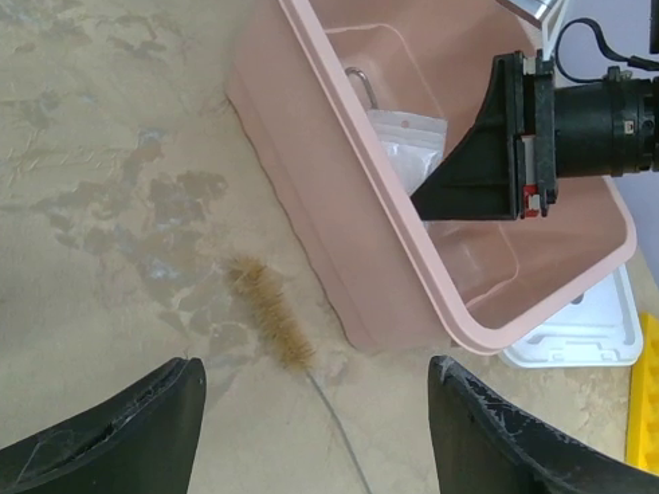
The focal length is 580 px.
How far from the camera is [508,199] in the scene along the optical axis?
366mm

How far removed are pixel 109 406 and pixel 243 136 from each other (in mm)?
375

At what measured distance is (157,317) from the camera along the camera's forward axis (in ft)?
1.242

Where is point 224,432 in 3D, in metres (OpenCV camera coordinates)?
(-0.068, 0.122, 0.373)

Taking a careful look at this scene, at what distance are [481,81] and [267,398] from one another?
1.019 feet

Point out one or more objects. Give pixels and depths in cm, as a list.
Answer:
- brush (270, 316): 41.7 cm

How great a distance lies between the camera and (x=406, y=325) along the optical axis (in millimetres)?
357

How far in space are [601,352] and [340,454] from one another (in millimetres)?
318

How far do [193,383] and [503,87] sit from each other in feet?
0.930

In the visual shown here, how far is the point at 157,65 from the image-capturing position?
44.5 centimetres

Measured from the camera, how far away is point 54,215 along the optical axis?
369 millimetres

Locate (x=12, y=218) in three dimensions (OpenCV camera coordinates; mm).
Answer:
(-194, -17, 357)

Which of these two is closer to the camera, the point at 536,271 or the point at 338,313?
the point at 338,313

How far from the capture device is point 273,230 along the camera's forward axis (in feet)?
1.458

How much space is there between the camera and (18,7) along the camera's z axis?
1.332 feet

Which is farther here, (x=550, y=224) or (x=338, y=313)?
(x=550, y=224)

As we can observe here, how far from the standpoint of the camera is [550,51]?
357 mm

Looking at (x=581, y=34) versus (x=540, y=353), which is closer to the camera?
(x=540, y=353)
